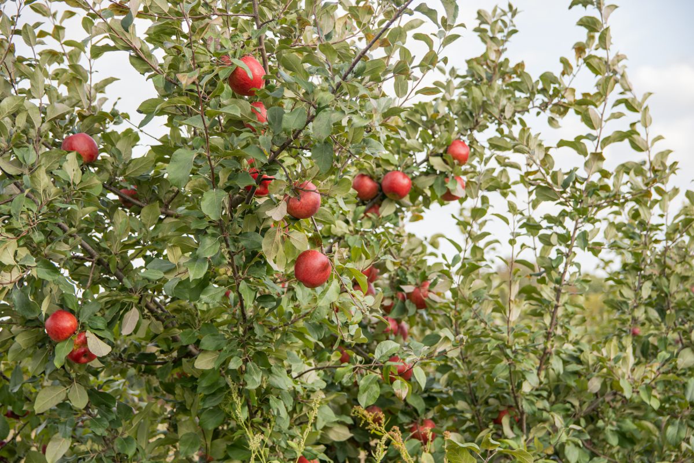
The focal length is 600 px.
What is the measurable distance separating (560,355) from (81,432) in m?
2.10

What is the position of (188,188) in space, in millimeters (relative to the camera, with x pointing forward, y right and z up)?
(1761, -463, 124)

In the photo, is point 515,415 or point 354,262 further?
point 515,415

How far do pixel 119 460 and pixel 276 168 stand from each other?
4.24ft

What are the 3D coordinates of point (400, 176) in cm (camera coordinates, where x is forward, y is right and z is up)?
(265, 23, 24)

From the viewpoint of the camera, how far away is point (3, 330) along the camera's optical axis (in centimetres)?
210

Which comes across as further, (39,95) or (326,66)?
(39,95)

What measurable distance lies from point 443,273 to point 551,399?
77 cm

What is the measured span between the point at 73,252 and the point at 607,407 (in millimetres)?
2326

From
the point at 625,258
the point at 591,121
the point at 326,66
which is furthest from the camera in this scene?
the point at 625,258

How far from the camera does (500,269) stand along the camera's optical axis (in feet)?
25.2

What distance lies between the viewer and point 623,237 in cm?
307

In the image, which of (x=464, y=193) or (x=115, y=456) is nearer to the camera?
(x=115, y=456)

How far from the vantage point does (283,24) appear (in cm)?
211

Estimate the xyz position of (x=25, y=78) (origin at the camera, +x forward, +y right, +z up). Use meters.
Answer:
(2.27, -1.21, 0.57)

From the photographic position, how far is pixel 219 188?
1.70m

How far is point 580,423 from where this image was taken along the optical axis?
104 inches

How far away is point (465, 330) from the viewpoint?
8.71ft

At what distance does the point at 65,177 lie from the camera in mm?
1886

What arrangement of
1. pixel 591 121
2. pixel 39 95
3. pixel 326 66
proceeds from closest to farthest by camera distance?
pixel 326 66
pixel 39 95
pixel 591 121

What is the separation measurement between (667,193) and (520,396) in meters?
1.18

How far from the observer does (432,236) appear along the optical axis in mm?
3131

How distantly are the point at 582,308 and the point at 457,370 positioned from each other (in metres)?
0.68
